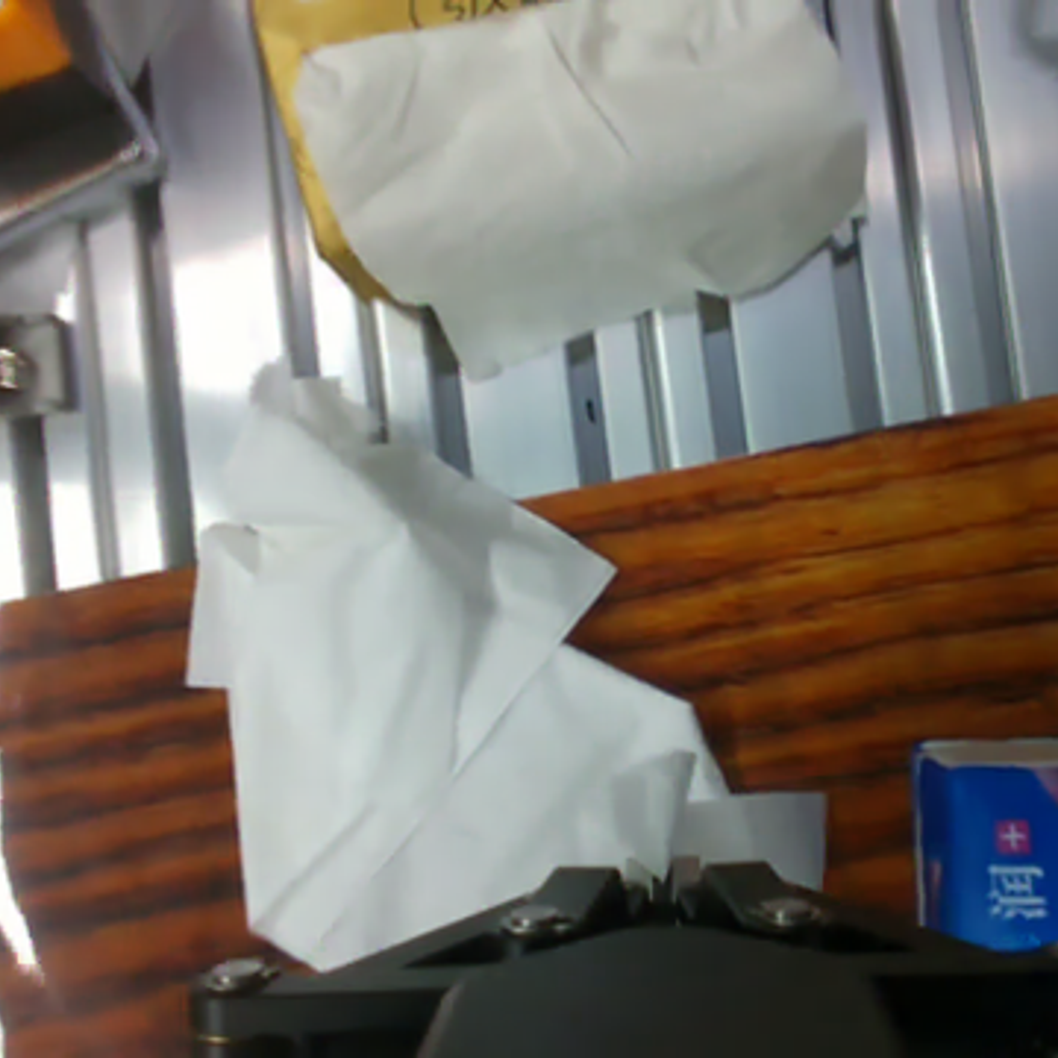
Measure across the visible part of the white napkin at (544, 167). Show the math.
Physical size ≈ 12.8 cm
Endpoints: (344, 232), (842, 72)
Size in pixels = sqrt((842 - 344)^2 + (232 - 72)^2) = 523 px
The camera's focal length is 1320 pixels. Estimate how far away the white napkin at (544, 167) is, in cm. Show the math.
Distance from the camera = focal length * physical size / size in pixels = 1320 * 12.8 / 523 = 32.3 cm
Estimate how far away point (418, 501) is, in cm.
36.2
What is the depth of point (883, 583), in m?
0.372
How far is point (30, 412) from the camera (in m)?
0.372
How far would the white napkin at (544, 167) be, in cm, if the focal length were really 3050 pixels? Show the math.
Distance from the camera = focal length * physical size / size in pixels = 3050 * 12.8 / 523 = 74.6 cm
